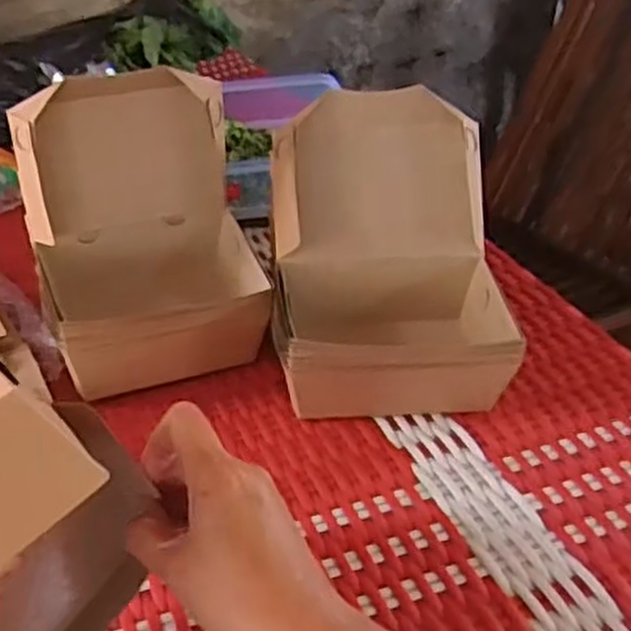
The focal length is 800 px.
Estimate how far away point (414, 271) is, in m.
0.45
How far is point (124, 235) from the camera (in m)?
0.48
